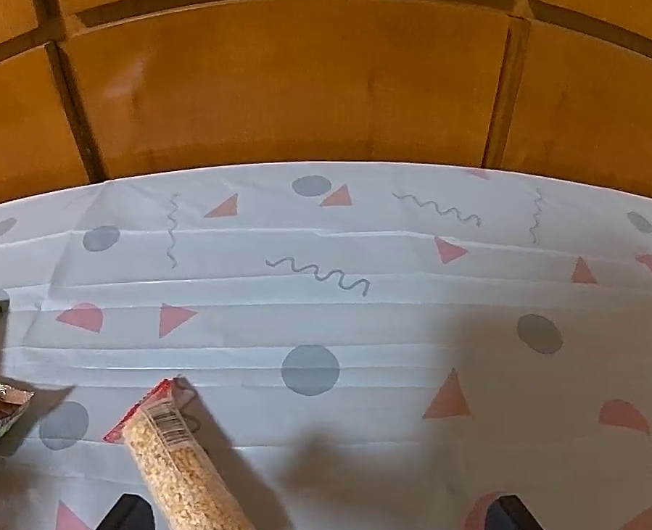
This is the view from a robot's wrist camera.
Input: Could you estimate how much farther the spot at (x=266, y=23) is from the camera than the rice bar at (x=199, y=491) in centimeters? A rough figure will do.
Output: 17 centimeters.
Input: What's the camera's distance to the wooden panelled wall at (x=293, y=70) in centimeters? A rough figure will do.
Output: 35 centimeters.
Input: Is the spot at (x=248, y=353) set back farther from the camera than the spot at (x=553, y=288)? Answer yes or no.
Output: No.
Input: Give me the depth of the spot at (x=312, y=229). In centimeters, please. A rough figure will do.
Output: 31 centimeters.
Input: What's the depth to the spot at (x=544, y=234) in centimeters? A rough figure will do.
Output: 32 centimeters.
